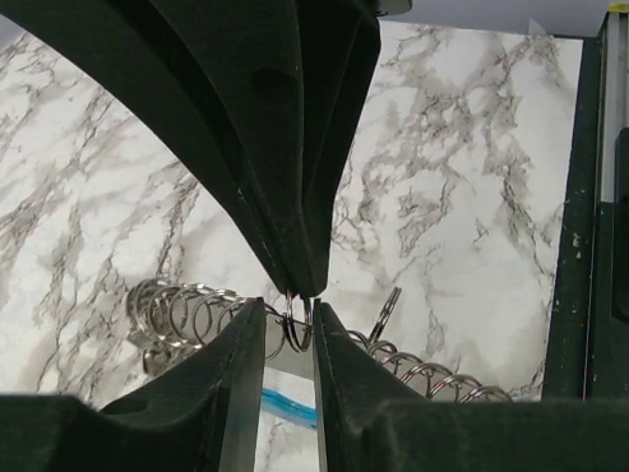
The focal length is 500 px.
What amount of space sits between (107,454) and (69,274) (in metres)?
0.428

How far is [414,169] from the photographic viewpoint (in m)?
0.458

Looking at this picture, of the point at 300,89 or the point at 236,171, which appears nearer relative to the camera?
the point at 300,89

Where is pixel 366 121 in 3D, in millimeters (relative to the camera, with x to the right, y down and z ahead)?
(52, -114, 504)

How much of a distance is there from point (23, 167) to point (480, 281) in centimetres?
46.3

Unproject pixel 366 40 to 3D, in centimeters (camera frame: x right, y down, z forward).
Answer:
(1.4, -5.3, 13.7)

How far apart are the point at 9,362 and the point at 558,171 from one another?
0.479 metres

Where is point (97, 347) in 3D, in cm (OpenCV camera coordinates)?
(-16.7, 8.6, 37.8)

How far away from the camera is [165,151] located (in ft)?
1.671

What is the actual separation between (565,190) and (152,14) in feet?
1.381

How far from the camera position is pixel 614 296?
1.181ft

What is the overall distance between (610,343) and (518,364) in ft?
0.219

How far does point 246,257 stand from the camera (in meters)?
0.416

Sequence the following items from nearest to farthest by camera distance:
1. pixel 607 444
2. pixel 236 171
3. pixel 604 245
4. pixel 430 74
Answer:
pixel 607 444 → pixel 236 171 → pixel 604 245 → pixel 430 74

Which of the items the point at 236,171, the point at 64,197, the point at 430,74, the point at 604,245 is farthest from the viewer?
the point at 430,74

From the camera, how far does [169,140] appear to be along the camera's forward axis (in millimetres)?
108

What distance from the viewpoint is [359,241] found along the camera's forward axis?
415mm

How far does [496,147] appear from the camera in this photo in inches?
18.31

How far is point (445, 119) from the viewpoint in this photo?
495 mm

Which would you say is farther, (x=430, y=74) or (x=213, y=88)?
(x=430, y=74)

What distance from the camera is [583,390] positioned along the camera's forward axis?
0.328 meters

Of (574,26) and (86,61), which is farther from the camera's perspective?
(574,26)

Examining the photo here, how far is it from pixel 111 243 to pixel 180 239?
2.51 inches
